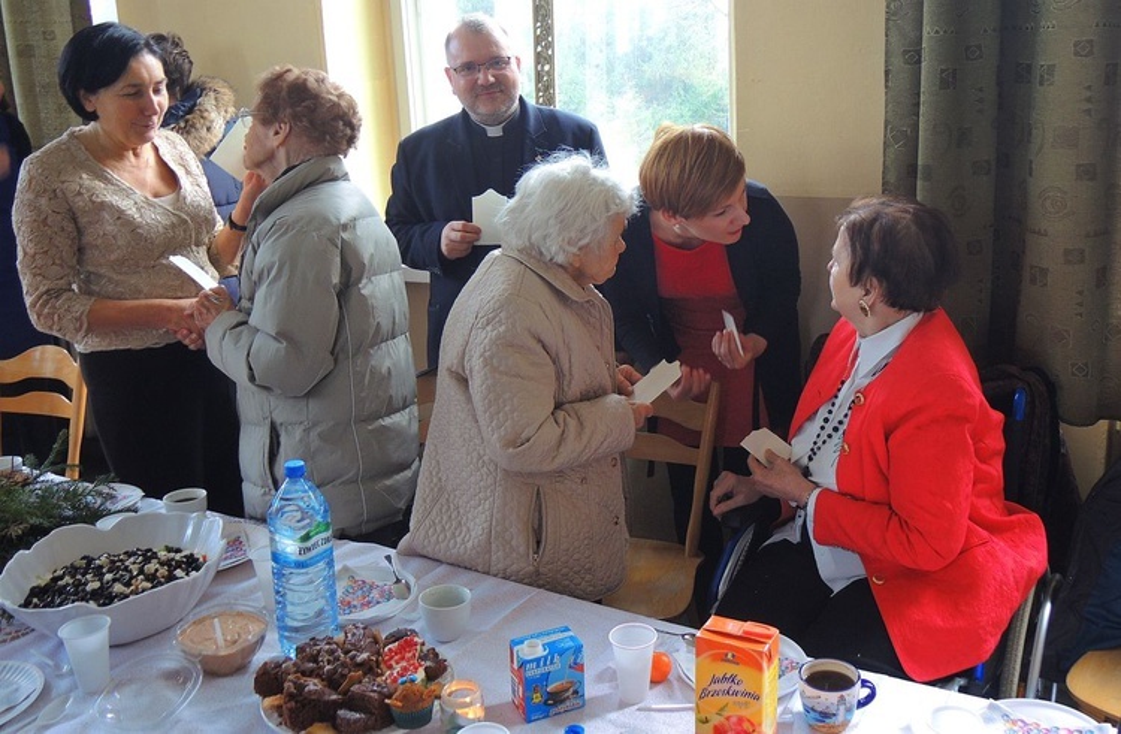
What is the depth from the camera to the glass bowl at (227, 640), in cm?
141.0
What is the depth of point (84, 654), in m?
1.32
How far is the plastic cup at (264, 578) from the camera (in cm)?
155.1
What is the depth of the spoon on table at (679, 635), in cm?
140.0
